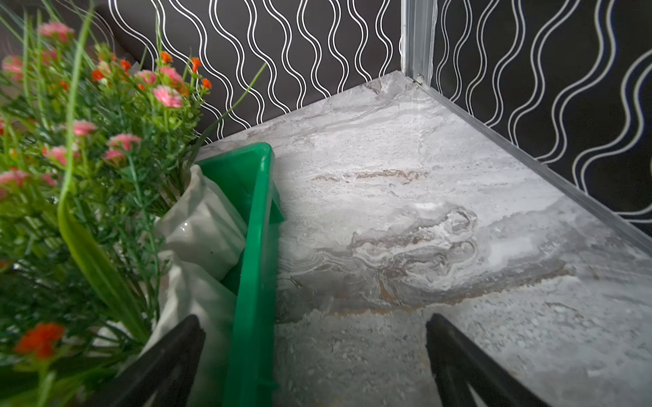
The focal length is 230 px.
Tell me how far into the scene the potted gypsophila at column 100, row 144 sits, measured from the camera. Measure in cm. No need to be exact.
I'd say 9 centimeters.

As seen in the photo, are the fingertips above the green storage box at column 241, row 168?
No.

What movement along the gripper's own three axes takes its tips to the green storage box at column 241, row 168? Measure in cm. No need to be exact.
The move is 8 centimeters left, 1 centimeter up and 16 centimeters forward.

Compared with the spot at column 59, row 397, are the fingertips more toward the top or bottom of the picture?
The fingertips are closer to the top edge than the spot at column 59, row 397.

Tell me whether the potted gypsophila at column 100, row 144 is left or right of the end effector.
Easy: left.

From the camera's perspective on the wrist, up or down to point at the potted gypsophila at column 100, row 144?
Up from the camera's view.

